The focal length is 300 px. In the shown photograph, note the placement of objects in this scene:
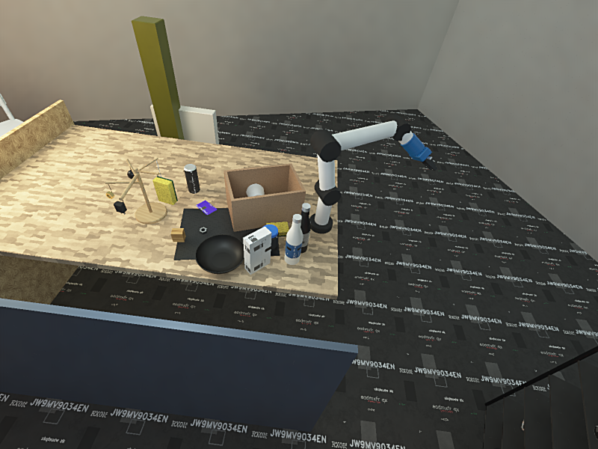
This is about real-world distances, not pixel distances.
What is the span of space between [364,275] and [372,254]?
0.206m

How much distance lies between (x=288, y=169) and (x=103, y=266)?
2.681 ft

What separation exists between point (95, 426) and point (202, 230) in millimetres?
1023

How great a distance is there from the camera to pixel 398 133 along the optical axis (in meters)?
1.218

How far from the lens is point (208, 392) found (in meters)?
1.092

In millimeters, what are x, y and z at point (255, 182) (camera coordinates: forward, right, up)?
(1342, -197, 186)

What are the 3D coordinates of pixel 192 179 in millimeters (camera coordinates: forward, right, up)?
(1332, -475, 198)

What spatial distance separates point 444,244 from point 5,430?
273.8cm

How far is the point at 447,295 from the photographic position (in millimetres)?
2015

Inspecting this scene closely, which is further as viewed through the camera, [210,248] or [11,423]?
[11,423]

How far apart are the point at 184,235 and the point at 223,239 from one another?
15.6cm

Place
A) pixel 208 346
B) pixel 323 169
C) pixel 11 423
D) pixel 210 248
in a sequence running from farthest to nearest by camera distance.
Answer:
pixel 11 423 → pixel 210 248 → pixel 323 169 → pixel 208 346

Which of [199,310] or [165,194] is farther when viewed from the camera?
[199,310]

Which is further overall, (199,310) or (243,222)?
(199,310)

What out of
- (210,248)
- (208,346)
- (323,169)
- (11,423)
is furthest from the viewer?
(11,423)

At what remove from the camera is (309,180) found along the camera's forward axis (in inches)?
60.97

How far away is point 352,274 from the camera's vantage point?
2.061m

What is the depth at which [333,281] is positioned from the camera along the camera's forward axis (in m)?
1.124

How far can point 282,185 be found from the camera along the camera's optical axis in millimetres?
1406

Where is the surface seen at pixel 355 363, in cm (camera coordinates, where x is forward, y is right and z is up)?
(164.1, 31.0, -76.2)

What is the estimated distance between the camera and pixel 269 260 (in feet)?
3.729

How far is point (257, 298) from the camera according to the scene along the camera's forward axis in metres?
1.861

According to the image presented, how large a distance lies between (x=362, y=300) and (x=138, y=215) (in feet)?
4.510
